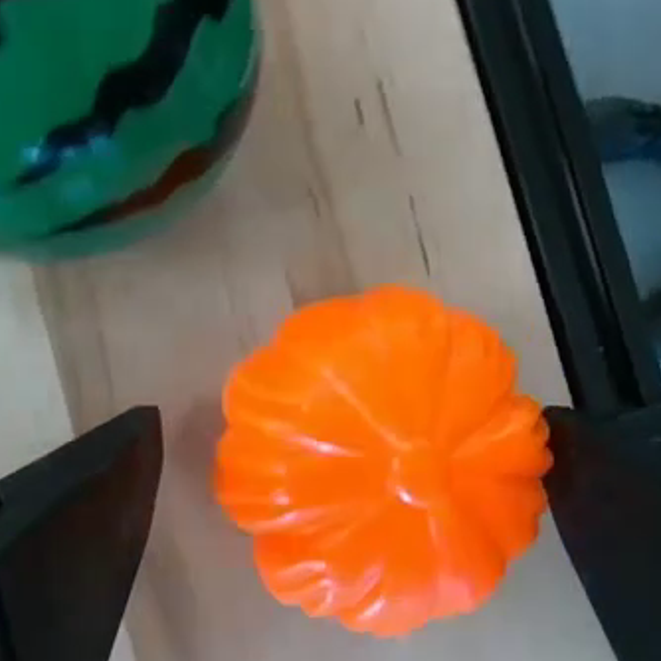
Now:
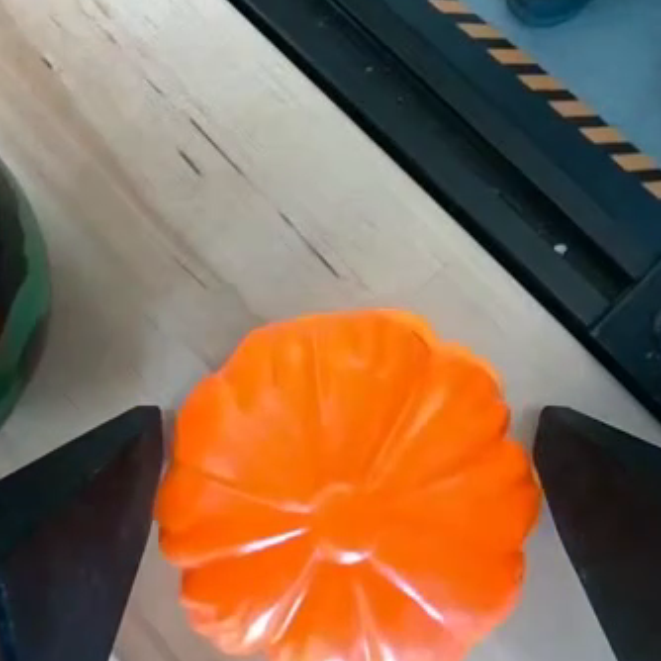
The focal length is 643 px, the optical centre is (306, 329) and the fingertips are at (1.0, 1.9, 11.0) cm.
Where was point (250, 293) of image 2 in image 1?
[354, 247]
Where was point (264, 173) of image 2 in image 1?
[413, 153]
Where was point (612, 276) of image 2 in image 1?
[622, 394]
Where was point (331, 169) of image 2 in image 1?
[465, 182]
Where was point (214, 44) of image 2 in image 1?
[429, 35]
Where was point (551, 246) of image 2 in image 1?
[597, 343]
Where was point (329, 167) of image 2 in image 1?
[465, 180]
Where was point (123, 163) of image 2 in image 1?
[306, 72]
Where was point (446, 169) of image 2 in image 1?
[549, 234]
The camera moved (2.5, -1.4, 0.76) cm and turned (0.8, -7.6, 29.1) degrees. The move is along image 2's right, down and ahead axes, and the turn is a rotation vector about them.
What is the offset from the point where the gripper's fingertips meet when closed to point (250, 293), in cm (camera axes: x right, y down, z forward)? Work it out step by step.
Same point in image 1: (354, 247)
Lens distortion: small
Corrected for the turn = (354, 247) rotated by (-0.8, 7.6, -29.1) degrees = (393, 220)
Shift in x = 393 - 250 = 143 px
Pixels from centre = 393 - 306 = 87 px
Depth = (focal length × move right - pixels from centre × move ahead) / shift = (643 × 2.5 - 87 × 0.76) / 143 = (1607.5 - 66.12) / 143 = 1541.38 / 143 = 10.8 cm
Right of the camera = (x - centre x) × depth / focal length = (250 - 306) × 10.8 / 643 = -0.9 cm
Down from the camera = (y - centre y) × depth / focal length = (293 - 329) × 10.8 / 643 = -0.6 cm
From the fingertips = (right, down, depth) - fingertips = (-0.9, -0.6, 10.8) - (1.0, 1.9, 11.0) = (-1.9, -2.5, -0.2) cm
Would closing now pinch that exact spot? no
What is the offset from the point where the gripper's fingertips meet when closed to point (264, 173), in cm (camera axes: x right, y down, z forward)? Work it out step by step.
Same point in image 1: (413, 153)
Lens distortion: small
Corrected for the turn = (413, 153) rotated by (-0.8, 7.6, -29.1) degrees = (399, 107)
Shift in x = 399 - 264 = 135 px
Pixels from centre = 399 - 306 = 93 px
Depth = (focal length × move right - pixels from centre × move ahead) / shift = (643 × 2.5 - 93 × 0.76) / 135 = (1607.5 - 70.68) / 135 = 1536.82 / 135 = 11.4 cm
Right of the camera = (x - centre x) × depth / focal length = (264 - 306) × 11.4 / 643 = -0.7 cm
Down from the camera = (y - centre y) × depth / focal length = (173 - 329) × 11.4 / 643 = -2.8 cm
From the fingertips = (right, down, depth) - fingertips = (-0.7, -2.8, 11.4) - (1.0, 1.9, 11.0) = (-1.7, -4.7, 0.4) cm
Would closing now pinch that exact spot? no
